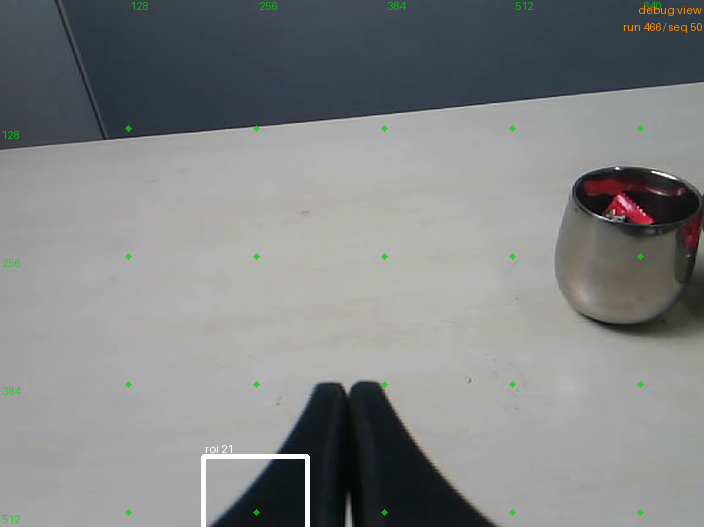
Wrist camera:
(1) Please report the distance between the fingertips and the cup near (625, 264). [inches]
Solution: 11.3 inches
